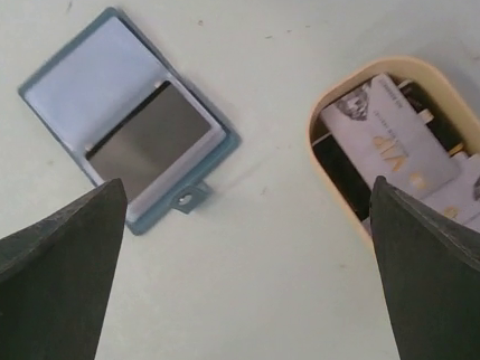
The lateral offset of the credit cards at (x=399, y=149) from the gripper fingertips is ten centimetres right.
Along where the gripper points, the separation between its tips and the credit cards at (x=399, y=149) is eleven centimetres.
